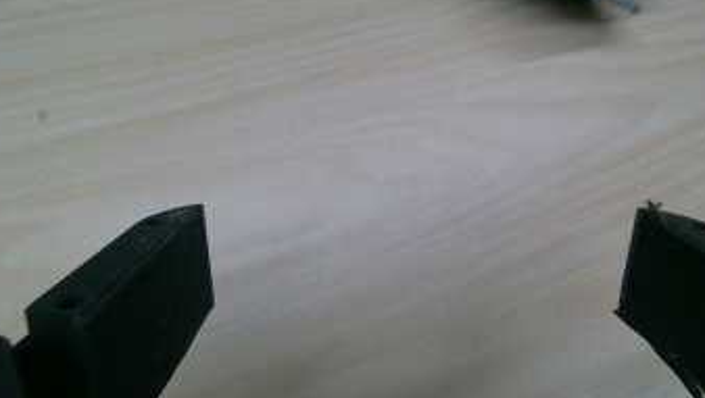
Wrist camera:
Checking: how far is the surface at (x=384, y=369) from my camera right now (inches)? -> 4.7
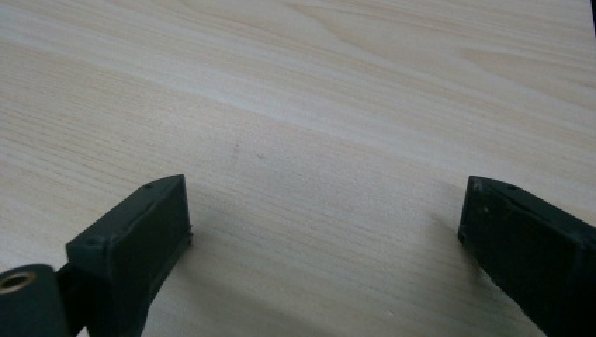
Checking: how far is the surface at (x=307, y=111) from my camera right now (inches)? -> 5.0
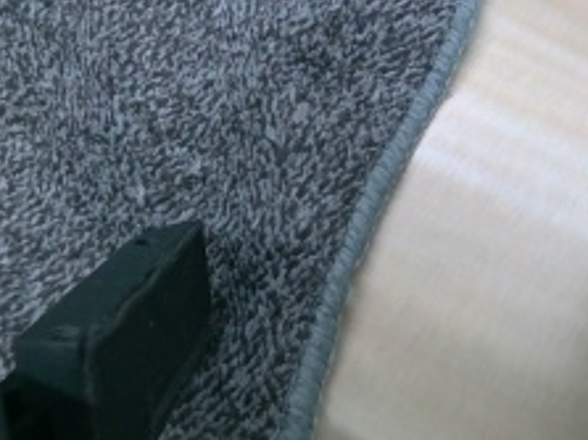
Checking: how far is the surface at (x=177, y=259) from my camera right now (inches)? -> 3.3
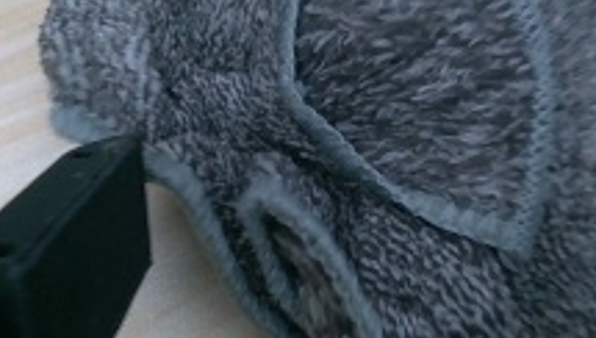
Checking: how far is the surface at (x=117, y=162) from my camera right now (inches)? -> 3.5
